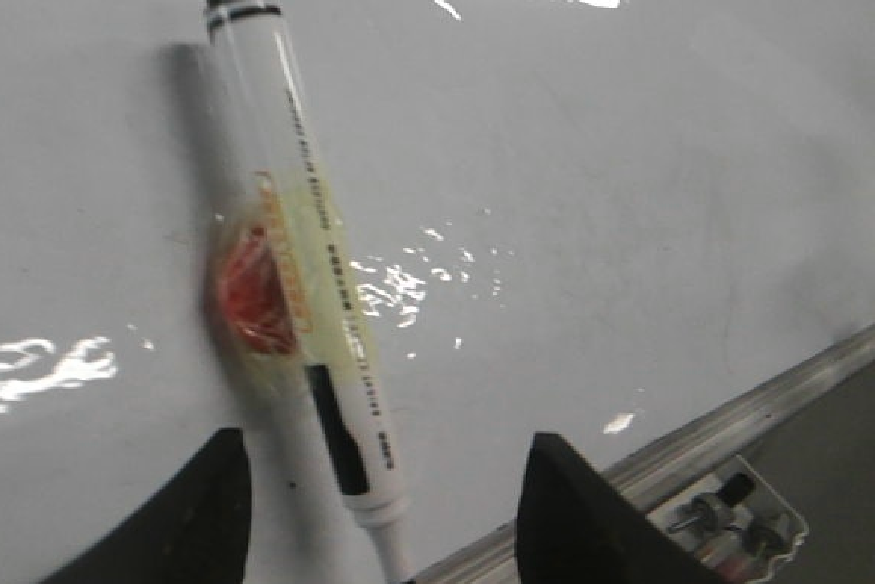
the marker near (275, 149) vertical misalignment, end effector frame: Up by 0.043 meters
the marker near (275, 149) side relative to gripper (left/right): Left
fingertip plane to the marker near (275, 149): 0.050 meters
